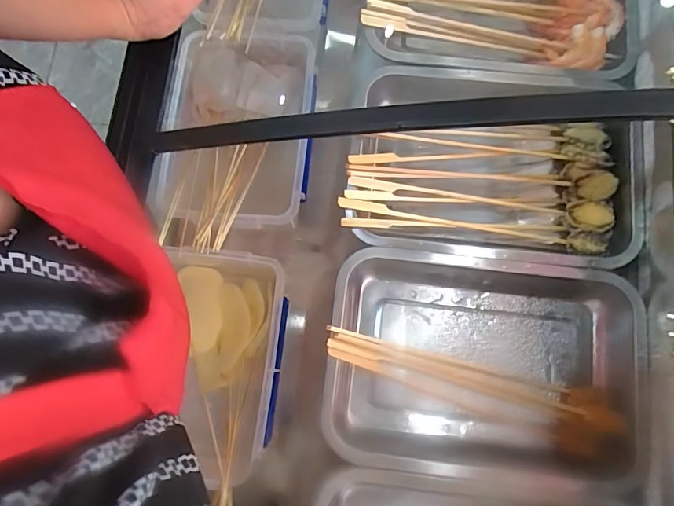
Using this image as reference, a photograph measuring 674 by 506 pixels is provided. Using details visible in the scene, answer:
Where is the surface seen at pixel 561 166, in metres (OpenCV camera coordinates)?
(0.257, -0.100, 0.523)

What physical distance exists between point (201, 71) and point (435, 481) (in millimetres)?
573

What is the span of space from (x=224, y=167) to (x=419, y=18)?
0.29 meters

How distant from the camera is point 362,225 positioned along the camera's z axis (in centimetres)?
48.7

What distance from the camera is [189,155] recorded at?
0.58m

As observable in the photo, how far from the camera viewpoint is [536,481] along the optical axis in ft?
1.51

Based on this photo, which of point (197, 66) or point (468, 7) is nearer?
point (468, 7)

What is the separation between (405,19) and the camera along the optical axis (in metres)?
0.53

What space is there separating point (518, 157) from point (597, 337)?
0.22m

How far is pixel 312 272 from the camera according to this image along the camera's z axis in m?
0.65

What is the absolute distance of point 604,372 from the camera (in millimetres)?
485

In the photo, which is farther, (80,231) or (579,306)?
(579,306)

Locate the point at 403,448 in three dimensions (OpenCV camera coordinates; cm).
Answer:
(7.0, 20.7, 48.4)

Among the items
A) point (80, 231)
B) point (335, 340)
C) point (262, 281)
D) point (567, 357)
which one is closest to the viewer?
point (80, 231)

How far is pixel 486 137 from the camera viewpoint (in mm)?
513

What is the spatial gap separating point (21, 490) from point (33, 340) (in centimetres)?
6.7

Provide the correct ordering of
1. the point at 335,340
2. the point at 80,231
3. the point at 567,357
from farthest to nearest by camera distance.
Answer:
the point at 567,357, the point at 335,340, the point at 80,231

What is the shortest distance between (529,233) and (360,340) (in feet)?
0.73

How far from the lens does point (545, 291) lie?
0.49m

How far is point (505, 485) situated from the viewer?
1.531 feet

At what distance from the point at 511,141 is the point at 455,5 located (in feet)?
0.57

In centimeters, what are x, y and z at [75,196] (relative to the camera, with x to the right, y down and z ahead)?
(-15.6, -3.4, 27.3)
